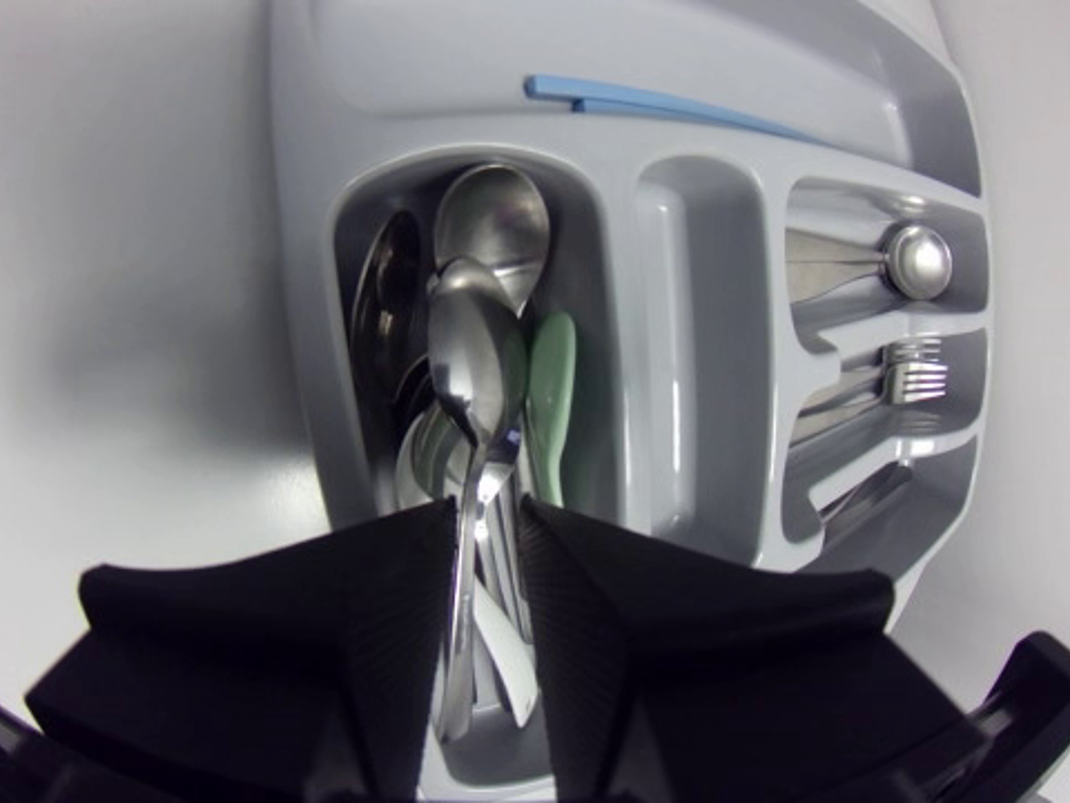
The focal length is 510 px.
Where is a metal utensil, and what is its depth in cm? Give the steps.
Position in the image: (493, 215)
Edge pixels: (441, 199), (547, 258)
Span in the image = √((547 − 441)² + (258 − 199)²) = 121 px
Physical span ≈ 2.6 cm
Depth = focal length × physical span / span in the image = 510 × 2.6 / 121 = 11.0 cm
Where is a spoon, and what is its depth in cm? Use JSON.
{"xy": [478, 344], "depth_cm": 10.4}
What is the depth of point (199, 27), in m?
0.10
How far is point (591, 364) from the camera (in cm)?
11.9
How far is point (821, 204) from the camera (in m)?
0.18
